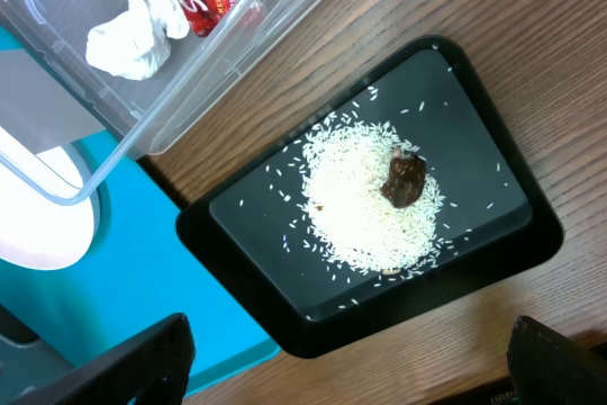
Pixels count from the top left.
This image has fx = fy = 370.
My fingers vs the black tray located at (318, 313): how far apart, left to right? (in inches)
Around 1.3 inches left.
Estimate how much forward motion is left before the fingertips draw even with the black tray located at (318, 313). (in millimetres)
Roughly 227 millimetres.
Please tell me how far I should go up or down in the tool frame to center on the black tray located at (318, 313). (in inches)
Shift 7.7 inches down.
